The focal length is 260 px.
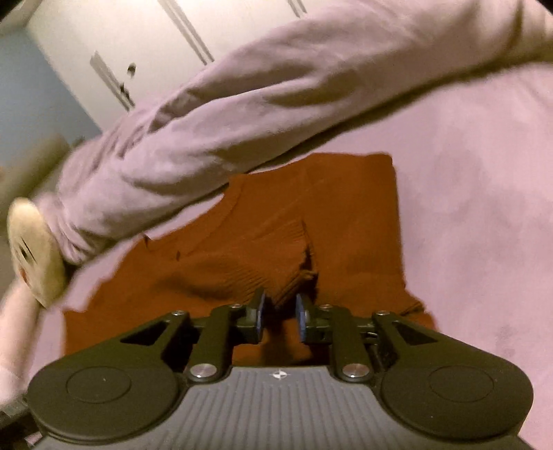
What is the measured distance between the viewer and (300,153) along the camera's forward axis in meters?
0.31

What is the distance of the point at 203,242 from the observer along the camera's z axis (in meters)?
0.28

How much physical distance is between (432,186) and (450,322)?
11.7 centimetres

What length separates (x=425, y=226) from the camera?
170mm

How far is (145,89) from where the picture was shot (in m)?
1.72

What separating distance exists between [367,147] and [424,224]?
0.12 metres

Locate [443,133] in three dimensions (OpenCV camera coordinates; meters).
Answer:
(0.169, -0.104, 0.213)

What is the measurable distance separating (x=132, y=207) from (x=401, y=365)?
1.456 ft

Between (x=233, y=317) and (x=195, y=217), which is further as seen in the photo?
(x=195, y=217)

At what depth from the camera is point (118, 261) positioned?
16.03 inches

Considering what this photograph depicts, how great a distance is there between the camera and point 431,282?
0.14 meters

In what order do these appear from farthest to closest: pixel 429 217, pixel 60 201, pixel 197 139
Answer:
pixel 60 201 → pixel 197 139 → pixel 429 217

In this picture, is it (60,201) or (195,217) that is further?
(60,201)

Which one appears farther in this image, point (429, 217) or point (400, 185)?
point (400, 185)

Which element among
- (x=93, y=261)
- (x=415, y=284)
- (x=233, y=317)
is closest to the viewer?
(x=233, y=317)

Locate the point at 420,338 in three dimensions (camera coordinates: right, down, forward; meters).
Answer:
(0.046, 0.034, 0.070)

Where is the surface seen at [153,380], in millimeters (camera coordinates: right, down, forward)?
(-30, 35, 49)

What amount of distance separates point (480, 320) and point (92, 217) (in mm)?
593

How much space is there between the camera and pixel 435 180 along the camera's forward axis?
189 mm

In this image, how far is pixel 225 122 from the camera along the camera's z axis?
1.047 feet

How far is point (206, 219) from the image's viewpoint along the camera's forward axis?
1.029 ft

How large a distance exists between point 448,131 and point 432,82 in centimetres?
12.3

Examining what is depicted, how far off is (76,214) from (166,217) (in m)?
0.26
